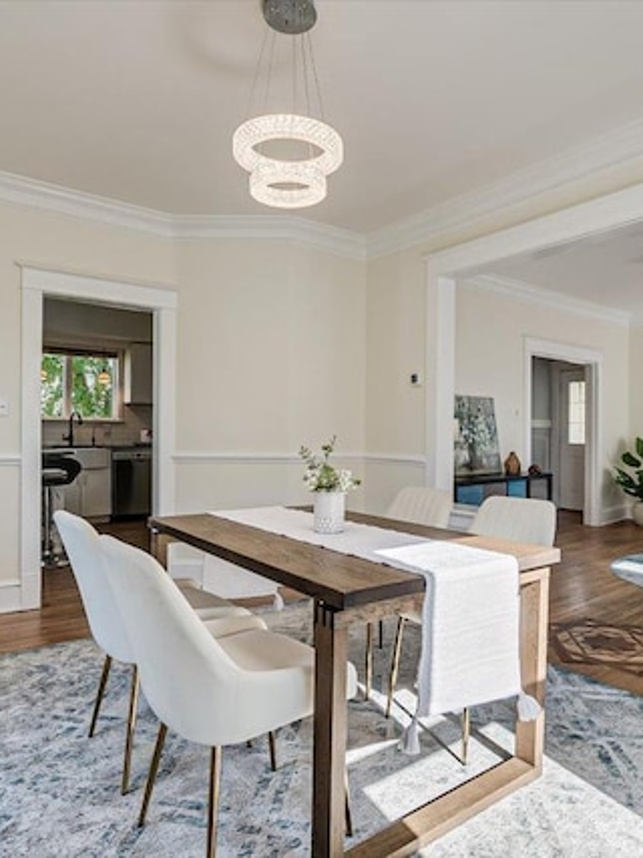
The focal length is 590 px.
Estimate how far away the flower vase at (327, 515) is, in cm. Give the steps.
Opposite edges: (329, 491), (329, 534)
Real size ≈ 17.6 cm
Size in pixels = 534 − 491 = 43 px
Depth = focal length × real size / size in pixels = 590 × 17.6 / 43 = 241.5 cm
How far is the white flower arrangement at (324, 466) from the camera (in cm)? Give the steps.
Opposite edges: (332, 436), (349, 492)
Real size ≈ 23.5 cm
Size in pixels = √((349 − 332)² + (492 − 436)²) = 59 px
Depth = focal length × real size / size in pixels = 590 × 23.5 / 59 = 235.0 cm
